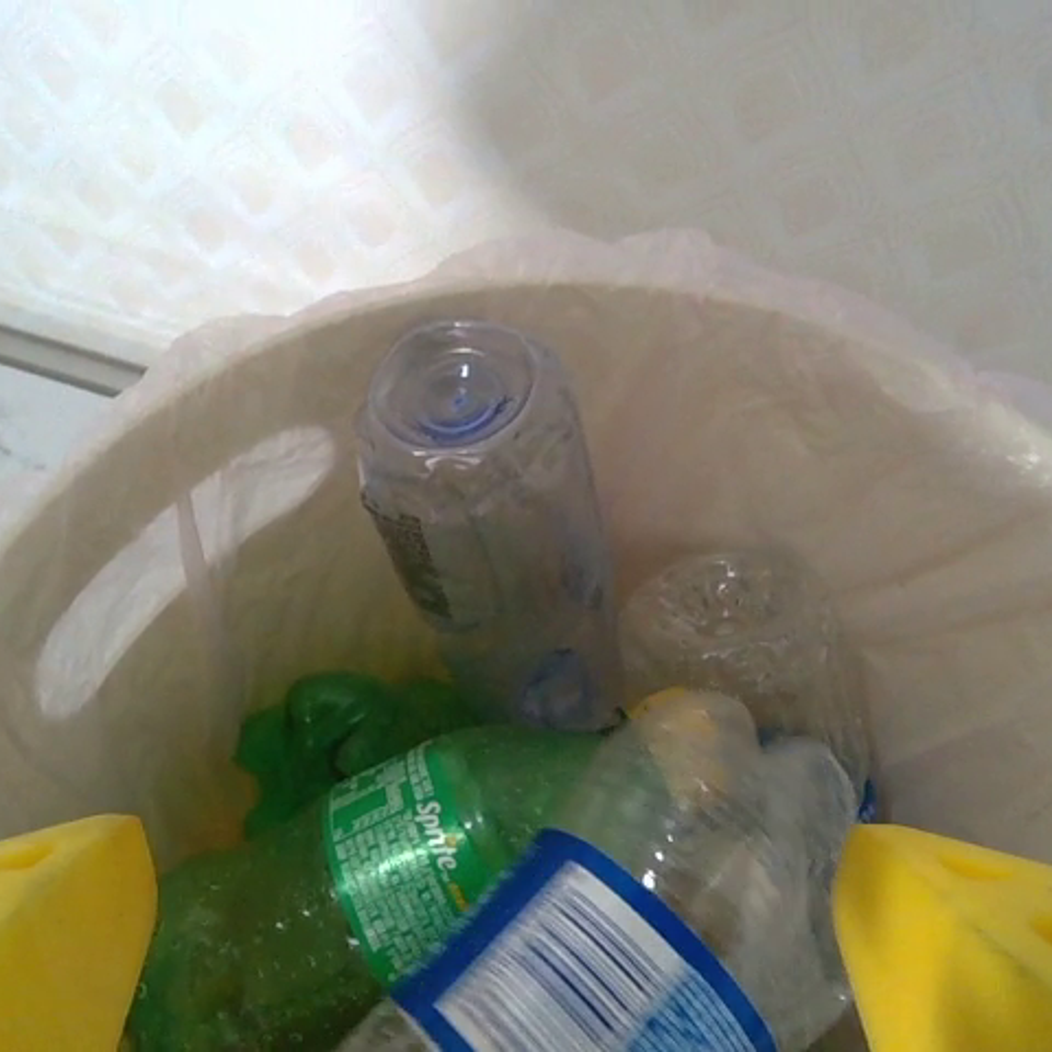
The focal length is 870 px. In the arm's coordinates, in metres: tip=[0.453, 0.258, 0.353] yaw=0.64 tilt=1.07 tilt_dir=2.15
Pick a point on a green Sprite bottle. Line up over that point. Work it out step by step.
Green Sprite bottle: at (371, 866)
Going straight down, the gripper lands at: (451, 971)
Gap right in the image ~ -0.015 m
Gap up in the image ~ 0.026 m
Image right, in the arm's axes = (cos(yaw), sin(yaw)) = (cos(0.64), sin(0.64)) = (0.802, 0.597)
Image up, in the arm's axes = (-sin(yaw), cos(yaw)) = (-0.597, 0.802)
Move = gap right * image right + gap up * image up = -0.015 * (0.802, 0.597) + 0.026 * (-0.597, 0.802) = (-0.028, 0.012) m
Target = tip + move = (0.453, 0.258) + (-0.028, 0.012) = (0.425, 0.270) m
Length of the move = sqrt((-0.028)**2 + 0.012**2) = 0.030 m
Lined up to begin with (within 0.02 m)? 0.030 >= 0.02, so no
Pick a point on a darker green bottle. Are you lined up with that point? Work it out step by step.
Darker green bottle: at (316, 735)
Going straight down, the gripper lands at: (451, 971)
Gap right in the image ~ -0.035 m
Gap up in the image ~ 0.075 m
Image right, in the arm's axes = (cos(yaw), sin(yaw)) = (cos(0.64), sin(0.64)) = (0.802, 0.597)
Image up, in the arm's axes = (-sin(yaw), cos(yaw)) = (-0.597, 0.802)
Move = gap right * image right + gap up * image up = -0.035 * (0.802, 0.597) + 0.075 * (-0.597, 0.802) = (-0.073, 0.039) m
Target = tip + move = (0.453, 0.258) + (-0.073, 0.039) = (0.380, 0.297) m
Length of the move = sqrt((-0.073)**2 + 0.039**2) = 0.083 m
Lined up (within 0.02 m)? 0.083 >= 0.02, so no
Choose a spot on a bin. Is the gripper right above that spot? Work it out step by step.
Bin: at (1039, 549)
Going straight down, the gripper lands at: (451, 971)
Gap right in the image ~ 0.136 m
Gap up in the image ~ 0.093 m
Image right, in the arm's axes = (cos(yaw), sin(yaw)) = (cos(0.64), sin(0.64)) = (0.802, 0.597)
Image up, in the arm's axes = (-sin(yaw), cos(yaw)) = (-0.597, 0.802)
Move = gap right * image right + gap up * image up = 0.136 * (0.802, 0.597) + 0.093 * (-0.597, 0.802) = (0.054, 0.156) m
Target = tip + move = (0.453, 0.258) + (0.054, 0.156) = (0.507, 0.414) m
Length of the move = sqrt(0.054**2 + 0.156**2) = 0.165 m
Lined up (within 0.02 m)? 0.165 >= 0.02, so no
